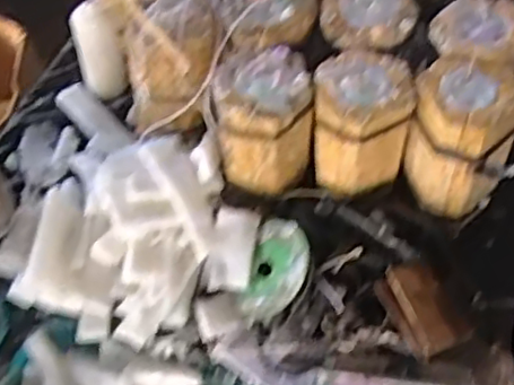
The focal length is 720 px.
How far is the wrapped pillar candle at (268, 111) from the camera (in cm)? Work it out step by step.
Endpoints: (268, 48), (268, 195)
Actual size ≈ 14.4 cm
Size in pixels = 195 − 48 = 147 px
Depth = focal length × actual size / size in pixels = 720 × 14.4 / 147 = 70.5 cm
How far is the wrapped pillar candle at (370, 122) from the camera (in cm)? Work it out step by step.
Endpoints: (360, 50), (360, 193)
Actual size ≈ 13.9 cm
Size in pixels = 193 − 50 = 143 px
Depth = focal length × actual size / size in pixels = 720 × 13.9 / 143 = 70.0 cm
